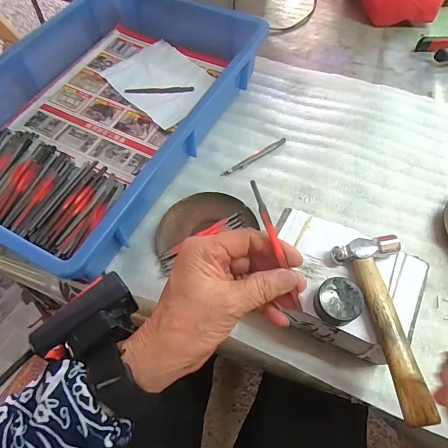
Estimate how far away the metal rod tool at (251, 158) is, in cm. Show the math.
Opposite edges: (224, 176), (286, 138)
True size across the line of sight: about 9.6 cm
Size in the image = sqrt((286 - 224)^2 + (176 - 138)^2) = 73 px
Focal length: about 340 px
Depth = focal length * true size / size in the image = 340 * 9.6 / 73 = 44.7 cm
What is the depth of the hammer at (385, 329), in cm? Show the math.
Opposite edges: (364, 238), (408, 425)
True size across the line of sight: about 15.9 cm
Size in the image = sqrt((408 - 364)^2 + (425 - 238)^2) = 192 px
Depth = focal length * true size / size in the image = 340 * 15.9 / 192 = 28.2 cm
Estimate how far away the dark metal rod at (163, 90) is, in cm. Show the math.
Opposite edges: (124, 92), (194, 89)
True size across the line of sight: about 10.5 cm
Size in the image = sqrt((194 - 124)^2 + (92 - 89)^2) = 70 px
Depth = focal length * true size / size in the image = 340 * 10.5 / 70 = 51.0 cm
